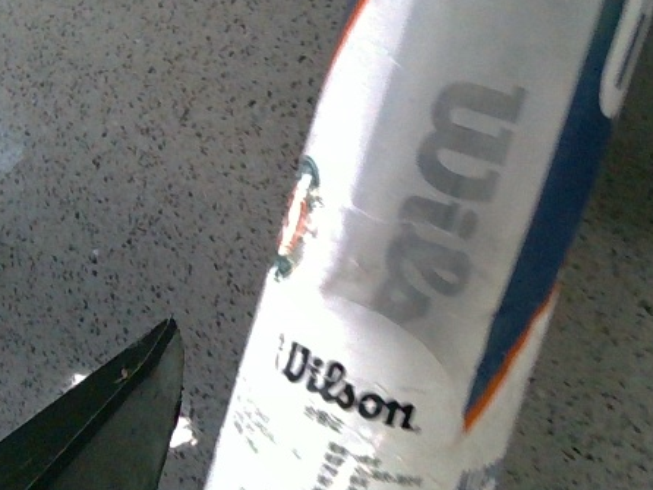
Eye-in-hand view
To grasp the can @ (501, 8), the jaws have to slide right.
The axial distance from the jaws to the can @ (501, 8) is 3.6cm.
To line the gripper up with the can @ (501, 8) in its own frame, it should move 1.7cm right and 4.8cm up.
